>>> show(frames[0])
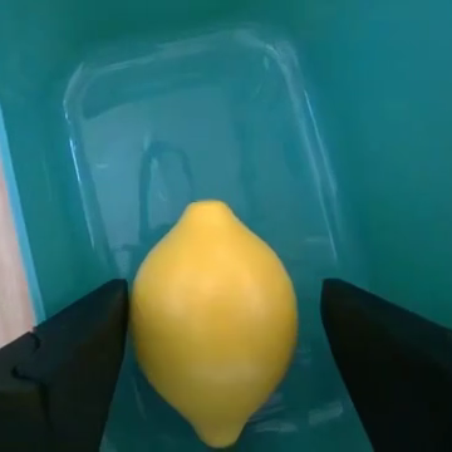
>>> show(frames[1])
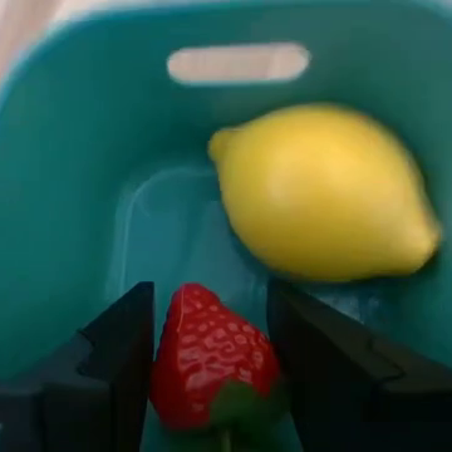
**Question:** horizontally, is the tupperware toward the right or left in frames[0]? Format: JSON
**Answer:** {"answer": "right"}

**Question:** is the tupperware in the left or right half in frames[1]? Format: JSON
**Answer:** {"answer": "left"}

